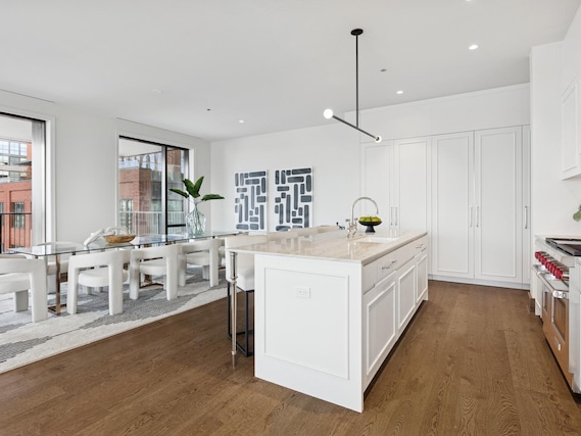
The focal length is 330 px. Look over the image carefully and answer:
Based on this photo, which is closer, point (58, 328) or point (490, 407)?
point (490, 407)

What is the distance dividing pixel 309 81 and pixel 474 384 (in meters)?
3.63

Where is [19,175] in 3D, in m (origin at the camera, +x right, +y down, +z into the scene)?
(-4.15, -0.66, 5.00)

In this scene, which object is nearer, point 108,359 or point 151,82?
point 108,359

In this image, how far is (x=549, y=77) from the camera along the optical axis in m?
3.50

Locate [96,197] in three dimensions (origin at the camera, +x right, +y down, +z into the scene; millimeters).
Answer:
(-3311, -350, 5606)

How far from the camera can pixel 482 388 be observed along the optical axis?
2.09 m

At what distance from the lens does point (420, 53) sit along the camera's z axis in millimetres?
3554

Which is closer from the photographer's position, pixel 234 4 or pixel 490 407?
pixel 490 407

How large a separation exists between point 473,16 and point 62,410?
13.4 ft

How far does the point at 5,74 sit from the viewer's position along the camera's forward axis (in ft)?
12.7

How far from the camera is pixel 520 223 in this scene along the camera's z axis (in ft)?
14.6

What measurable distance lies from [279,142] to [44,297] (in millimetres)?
4993

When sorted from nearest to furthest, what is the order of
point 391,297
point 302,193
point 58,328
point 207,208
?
point 391,297, point 58,328, point 302,193, point 207,208

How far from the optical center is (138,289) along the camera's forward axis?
405 centimetres

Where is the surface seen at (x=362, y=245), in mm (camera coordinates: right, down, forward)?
(541, 206, 2529)

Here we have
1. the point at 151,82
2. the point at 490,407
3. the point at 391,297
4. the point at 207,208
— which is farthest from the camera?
the point at 207,208

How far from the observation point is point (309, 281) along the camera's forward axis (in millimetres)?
1966

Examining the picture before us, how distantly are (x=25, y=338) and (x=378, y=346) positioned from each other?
289cm

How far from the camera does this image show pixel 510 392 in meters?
2.05

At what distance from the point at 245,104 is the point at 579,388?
4.83 metres

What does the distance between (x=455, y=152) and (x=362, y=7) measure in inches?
112

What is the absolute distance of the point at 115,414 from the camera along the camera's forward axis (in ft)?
5.88
